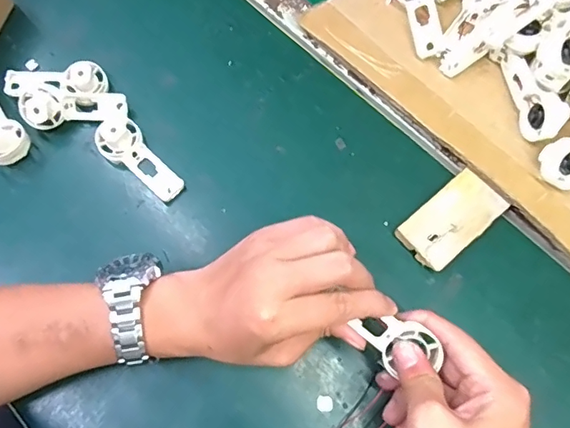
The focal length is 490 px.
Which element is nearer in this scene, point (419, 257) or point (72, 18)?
point (419, 257)

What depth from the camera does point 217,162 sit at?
453 mm

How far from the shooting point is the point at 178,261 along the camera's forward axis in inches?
16.55

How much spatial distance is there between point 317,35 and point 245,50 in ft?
0.237

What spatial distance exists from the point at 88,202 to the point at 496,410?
35.0 cm

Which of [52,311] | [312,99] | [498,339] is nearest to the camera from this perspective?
[52,311]

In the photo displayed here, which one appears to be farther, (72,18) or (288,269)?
(72,18)

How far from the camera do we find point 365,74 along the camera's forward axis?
18.35 inches

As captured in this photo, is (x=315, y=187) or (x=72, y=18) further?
(x=72, y=18)

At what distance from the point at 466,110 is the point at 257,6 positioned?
0.764 feet

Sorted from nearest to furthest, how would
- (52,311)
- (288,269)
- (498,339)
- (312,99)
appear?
(288,269), (52,311), (498,339), (312,99)

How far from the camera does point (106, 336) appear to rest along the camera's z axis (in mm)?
338

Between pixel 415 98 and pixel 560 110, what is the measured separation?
0.376 ft

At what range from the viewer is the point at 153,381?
387 mm

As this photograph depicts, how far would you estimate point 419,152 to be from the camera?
1.479 ft

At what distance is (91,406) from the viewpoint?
38.0 cm

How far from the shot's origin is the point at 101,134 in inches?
17.01

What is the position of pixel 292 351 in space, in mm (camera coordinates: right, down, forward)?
(5, 94, 337)

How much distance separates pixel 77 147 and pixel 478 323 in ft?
1.265

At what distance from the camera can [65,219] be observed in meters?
0.430

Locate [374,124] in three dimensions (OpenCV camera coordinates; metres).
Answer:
(0.082, -0.082, 0.462)

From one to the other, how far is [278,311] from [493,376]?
0.450 feet

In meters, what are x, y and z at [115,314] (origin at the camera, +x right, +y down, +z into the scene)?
(-0.118, 0.070, 0.338)
